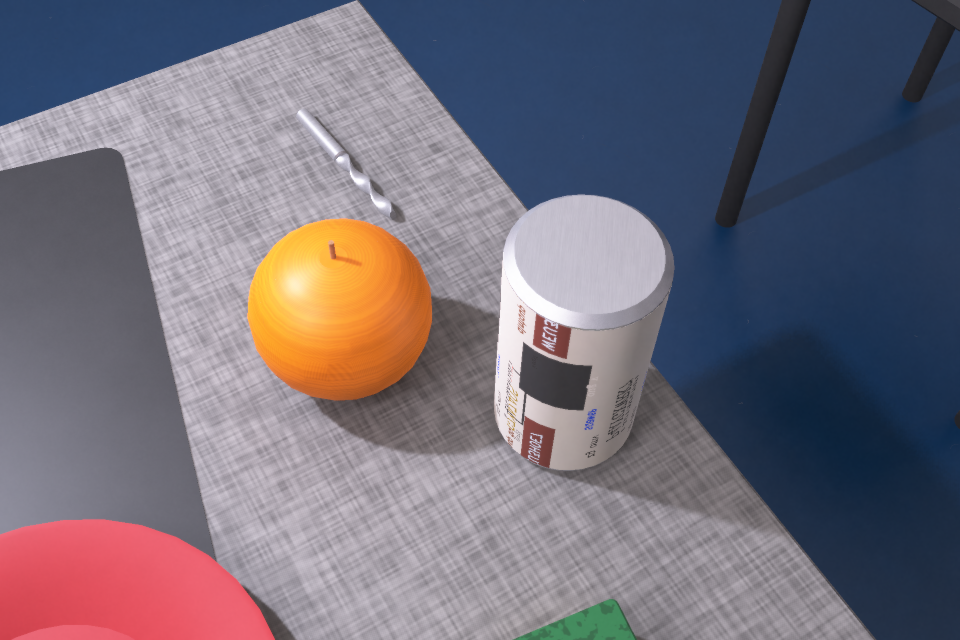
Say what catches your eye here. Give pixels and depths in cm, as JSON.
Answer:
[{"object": "can", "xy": [577, 328], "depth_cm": 39.2}]

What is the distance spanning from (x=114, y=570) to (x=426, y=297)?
0.576 ft

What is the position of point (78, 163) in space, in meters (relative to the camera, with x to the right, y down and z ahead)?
(-0.223, -0.087, 0.591)

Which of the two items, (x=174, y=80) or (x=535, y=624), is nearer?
(x=535, y=624)

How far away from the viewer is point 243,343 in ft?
1.73

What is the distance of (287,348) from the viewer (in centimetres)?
45.8

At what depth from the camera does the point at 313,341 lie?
0.45 m

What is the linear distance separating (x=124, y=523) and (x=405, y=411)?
13.5cm

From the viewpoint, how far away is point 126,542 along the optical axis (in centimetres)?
44.8

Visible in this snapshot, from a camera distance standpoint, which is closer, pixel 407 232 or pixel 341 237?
pixel 341 237

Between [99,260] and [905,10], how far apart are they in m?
1.44

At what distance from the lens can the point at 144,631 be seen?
0.44 metres

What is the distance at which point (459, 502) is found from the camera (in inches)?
18.87

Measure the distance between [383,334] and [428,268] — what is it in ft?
0.34

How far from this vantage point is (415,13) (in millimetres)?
1599

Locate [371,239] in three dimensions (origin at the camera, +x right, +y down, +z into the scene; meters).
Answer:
(-0.048, -0.036, 0.471)

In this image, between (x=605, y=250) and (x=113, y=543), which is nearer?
(x=605, y=250)

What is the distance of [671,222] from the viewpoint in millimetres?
1374
